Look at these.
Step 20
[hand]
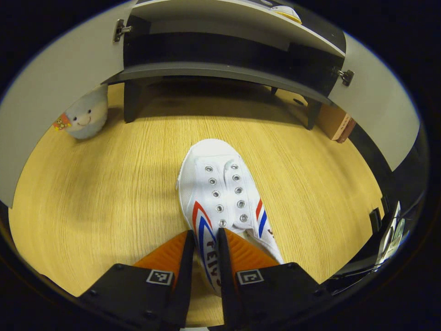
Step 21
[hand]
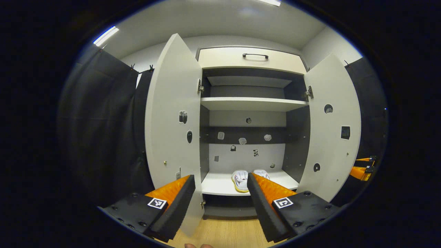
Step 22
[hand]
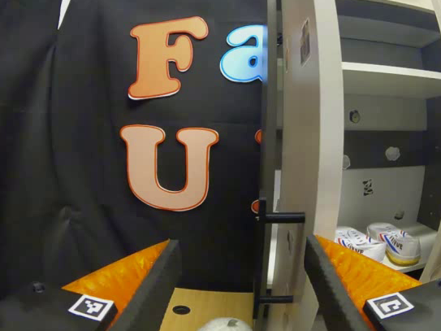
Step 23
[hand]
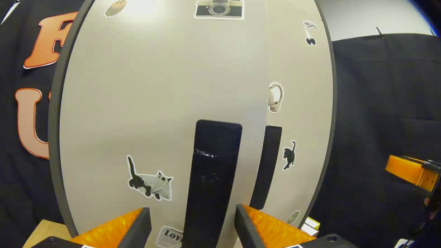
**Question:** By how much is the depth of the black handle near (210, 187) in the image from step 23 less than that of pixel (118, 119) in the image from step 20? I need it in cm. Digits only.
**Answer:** 9.9

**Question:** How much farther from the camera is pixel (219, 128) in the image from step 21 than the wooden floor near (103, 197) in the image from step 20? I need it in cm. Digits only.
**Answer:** 53.7

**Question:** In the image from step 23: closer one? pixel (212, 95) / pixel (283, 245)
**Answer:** pixel (283, 245)

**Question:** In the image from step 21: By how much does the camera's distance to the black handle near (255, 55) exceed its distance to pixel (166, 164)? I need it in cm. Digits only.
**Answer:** 20.2

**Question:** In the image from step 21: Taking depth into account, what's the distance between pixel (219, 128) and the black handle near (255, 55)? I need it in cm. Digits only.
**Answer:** 51.2

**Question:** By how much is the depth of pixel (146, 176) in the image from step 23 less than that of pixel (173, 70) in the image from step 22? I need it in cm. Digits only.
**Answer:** 58.4

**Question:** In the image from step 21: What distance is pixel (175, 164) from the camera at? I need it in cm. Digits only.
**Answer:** 22.4

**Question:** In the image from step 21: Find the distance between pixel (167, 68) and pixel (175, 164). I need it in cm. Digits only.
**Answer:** 23.9

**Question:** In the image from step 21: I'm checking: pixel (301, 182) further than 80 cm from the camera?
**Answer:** no

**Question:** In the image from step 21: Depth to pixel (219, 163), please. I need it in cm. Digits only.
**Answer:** 67.4

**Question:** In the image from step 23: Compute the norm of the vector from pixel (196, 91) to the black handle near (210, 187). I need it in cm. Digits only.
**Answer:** 9.3

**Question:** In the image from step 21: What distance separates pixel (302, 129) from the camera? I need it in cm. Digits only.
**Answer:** 45.0

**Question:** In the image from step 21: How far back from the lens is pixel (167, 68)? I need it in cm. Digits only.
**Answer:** 18.4

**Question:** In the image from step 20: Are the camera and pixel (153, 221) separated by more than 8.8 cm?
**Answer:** yes

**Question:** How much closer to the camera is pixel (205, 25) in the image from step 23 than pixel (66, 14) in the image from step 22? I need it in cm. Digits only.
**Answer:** 53.1

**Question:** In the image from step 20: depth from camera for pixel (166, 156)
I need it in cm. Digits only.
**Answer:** 20.9

